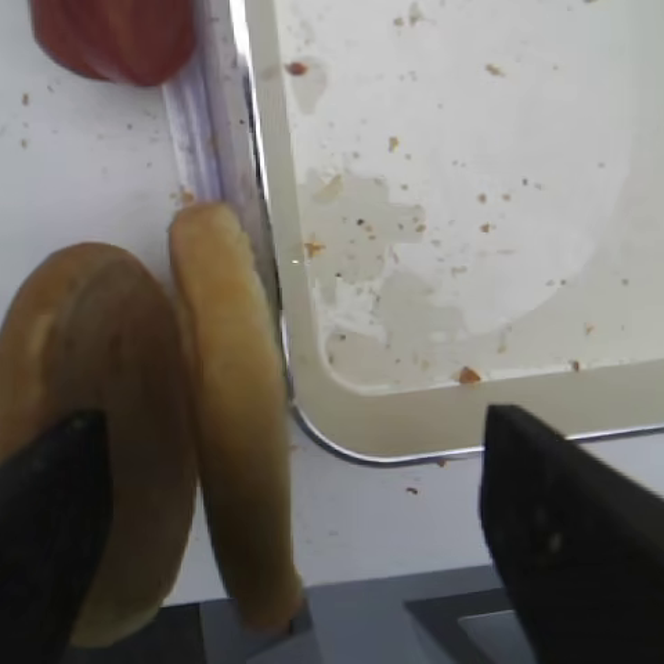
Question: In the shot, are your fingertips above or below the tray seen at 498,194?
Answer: Below

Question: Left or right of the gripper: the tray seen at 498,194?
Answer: Right

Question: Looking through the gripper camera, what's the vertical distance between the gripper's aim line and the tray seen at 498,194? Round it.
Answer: 0.03 m up

